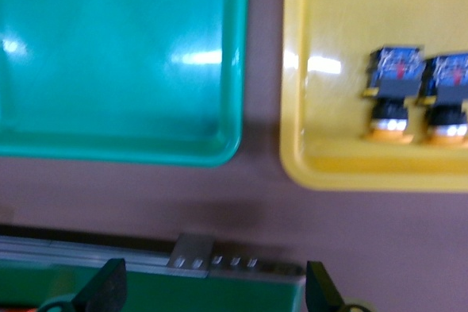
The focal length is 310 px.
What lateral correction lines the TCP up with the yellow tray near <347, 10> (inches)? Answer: Right: 4.2in.
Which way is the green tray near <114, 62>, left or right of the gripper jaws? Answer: Left.
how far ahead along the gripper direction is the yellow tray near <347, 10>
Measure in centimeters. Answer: Approx. 12.0cm.
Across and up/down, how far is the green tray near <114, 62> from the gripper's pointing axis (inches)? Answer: Left: 4.0in and up: 5.2in.
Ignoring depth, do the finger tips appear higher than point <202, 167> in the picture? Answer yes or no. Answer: No.
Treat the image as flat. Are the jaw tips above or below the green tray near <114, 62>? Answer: Below.
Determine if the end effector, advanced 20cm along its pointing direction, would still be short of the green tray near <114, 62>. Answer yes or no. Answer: No.
